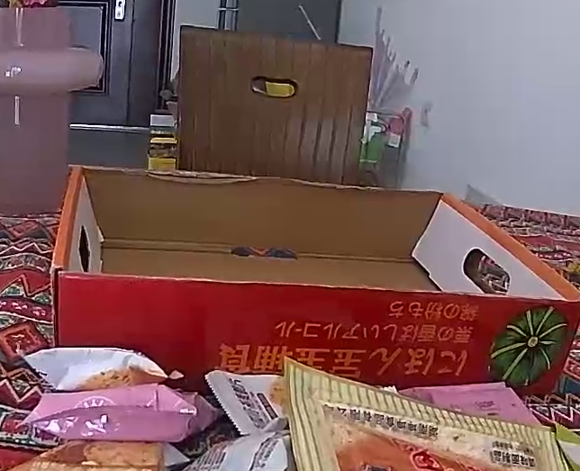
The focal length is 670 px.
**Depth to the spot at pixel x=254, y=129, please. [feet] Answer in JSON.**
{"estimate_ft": 4.6}

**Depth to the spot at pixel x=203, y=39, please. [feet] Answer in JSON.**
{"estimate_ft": 4.4}

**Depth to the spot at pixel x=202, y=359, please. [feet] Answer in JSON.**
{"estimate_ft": 1.2}

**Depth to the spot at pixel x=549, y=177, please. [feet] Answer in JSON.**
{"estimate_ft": 4.9}

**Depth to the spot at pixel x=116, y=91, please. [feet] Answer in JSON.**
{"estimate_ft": 15.5}

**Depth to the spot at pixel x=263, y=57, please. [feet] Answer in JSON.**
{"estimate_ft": 4.5}

